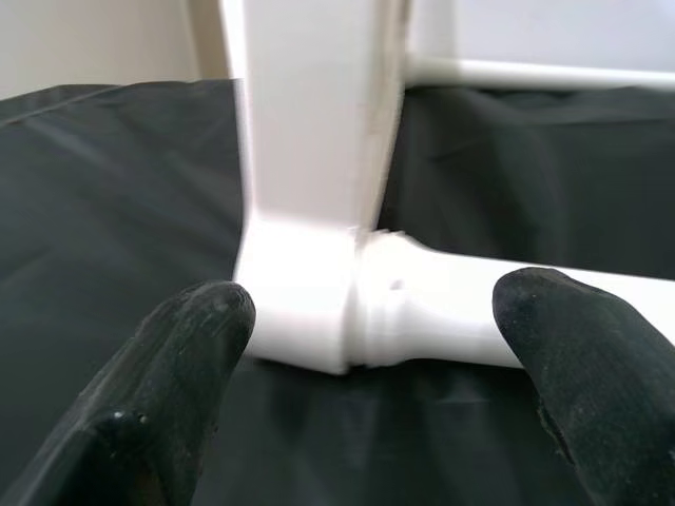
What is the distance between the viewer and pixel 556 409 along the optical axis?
0.076 meters

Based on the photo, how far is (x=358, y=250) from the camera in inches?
5.07

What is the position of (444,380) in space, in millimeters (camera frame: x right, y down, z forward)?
(35, 44, 140)

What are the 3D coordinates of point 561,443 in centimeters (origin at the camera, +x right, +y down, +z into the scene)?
(4.6, 4.1, 8.7)

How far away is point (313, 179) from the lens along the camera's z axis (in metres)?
0.124

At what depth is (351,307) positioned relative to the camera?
0.125m

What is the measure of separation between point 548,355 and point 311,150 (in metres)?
0.077

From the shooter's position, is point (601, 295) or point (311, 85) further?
point (311, 85)

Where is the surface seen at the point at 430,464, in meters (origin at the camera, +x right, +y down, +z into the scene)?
(0.026, 0.061, 0.118)

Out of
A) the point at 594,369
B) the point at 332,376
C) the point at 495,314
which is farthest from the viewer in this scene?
the point at 332,376

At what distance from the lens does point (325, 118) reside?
0.113 meters

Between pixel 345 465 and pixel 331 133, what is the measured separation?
0.091m

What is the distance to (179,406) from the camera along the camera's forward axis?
6.6 cm

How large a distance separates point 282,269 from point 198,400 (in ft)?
0.205

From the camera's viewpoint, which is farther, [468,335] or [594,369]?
[468,335]

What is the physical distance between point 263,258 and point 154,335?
0.212 feet

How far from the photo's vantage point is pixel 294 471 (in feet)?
0.384

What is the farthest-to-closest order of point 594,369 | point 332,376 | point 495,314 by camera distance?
point 332,376 > point 495,314 > point 594,369

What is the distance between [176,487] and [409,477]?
0.233 feet

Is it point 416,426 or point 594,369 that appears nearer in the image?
point 594,369

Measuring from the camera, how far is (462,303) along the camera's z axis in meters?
0.123

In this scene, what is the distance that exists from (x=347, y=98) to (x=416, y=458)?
0.099m

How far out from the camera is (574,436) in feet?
0.232
